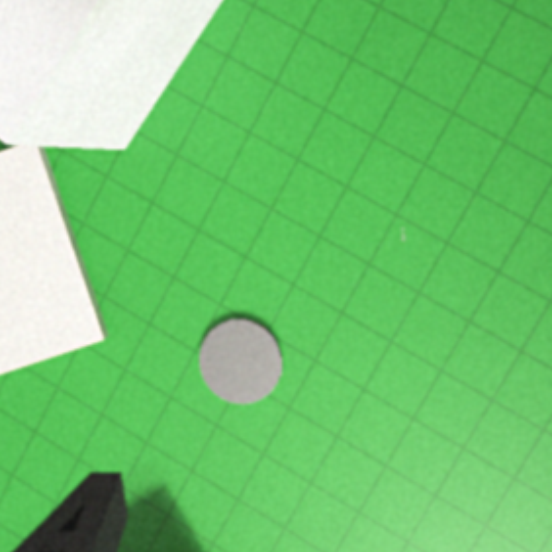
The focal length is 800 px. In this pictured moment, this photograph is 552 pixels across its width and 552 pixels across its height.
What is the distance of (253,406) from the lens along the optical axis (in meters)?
0.230

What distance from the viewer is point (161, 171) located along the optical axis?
0.226m

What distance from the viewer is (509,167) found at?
8.04 inches

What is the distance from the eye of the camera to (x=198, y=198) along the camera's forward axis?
22.5 cm

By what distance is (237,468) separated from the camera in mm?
233

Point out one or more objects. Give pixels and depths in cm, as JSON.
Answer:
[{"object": "coin", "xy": [241, 361], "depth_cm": 22.6}]

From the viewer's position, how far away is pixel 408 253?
21.4 cm

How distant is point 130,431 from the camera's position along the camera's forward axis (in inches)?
9.42
